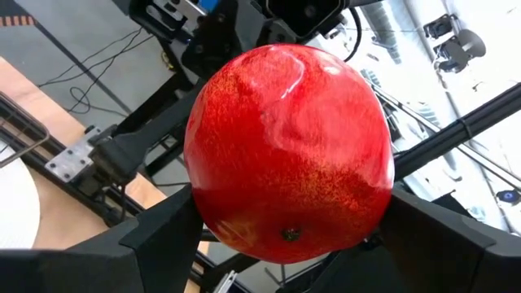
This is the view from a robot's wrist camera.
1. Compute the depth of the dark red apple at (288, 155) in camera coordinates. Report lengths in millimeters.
73 millimeters.
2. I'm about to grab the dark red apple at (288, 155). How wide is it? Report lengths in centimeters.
6.5 centimeters.
